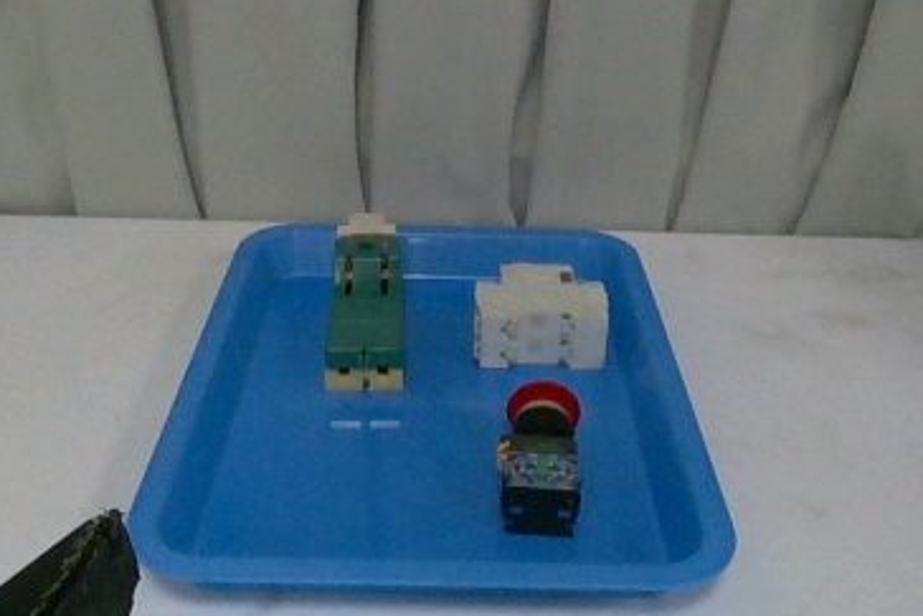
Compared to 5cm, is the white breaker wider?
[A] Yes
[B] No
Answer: [A] Yes
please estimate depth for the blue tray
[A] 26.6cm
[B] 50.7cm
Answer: [B] 50.7cm
